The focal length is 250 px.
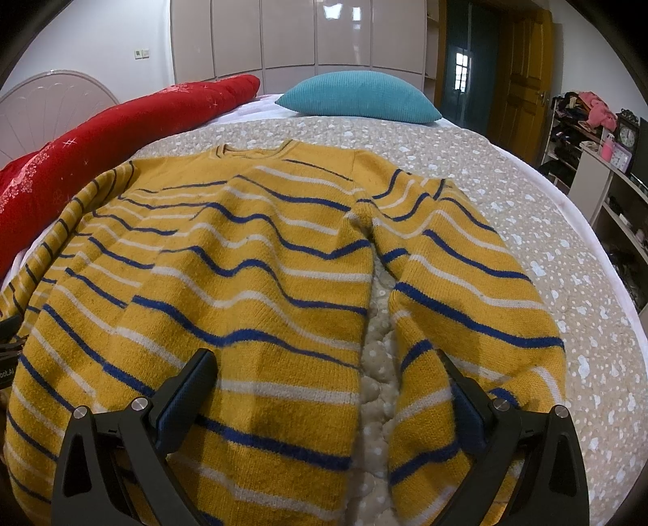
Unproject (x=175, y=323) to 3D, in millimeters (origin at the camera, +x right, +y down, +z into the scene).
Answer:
(-59, 18, 90)

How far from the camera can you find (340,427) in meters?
0.067

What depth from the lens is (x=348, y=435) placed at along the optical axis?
6.6 cm

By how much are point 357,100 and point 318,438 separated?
0.643 metres

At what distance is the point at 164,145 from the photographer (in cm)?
38.0

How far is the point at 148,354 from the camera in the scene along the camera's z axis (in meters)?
0.077

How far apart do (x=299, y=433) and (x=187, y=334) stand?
0.061 m

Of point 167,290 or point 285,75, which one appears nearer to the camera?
point 167,290

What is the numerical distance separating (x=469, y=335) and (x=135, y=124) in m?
0.762

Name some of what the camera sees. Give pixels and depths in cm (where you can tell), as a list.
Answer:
- wooden door [522, 73]
- clock [626, 135]
- teal pillow [360, 94]: 47.4 cm
- bed stand pale wardrobe doors [283, 36]

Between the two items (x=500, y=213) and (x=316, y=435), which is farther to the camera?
(x=500, y=213)

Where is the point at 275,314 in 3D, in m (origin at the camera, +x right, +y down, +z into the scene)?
(-0.017, 0.013, 0.091)

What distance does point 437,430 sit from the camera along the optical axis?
60 mm

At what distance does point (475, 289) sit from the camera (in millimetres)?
102

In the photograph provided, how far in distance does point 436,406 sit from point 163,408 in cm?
8.6

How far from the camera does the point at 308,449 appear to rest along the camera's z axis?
2.41 inches

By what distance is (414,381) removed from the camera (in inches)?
2.99

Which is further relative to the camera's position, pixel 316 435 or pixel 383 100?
pixel 383 100
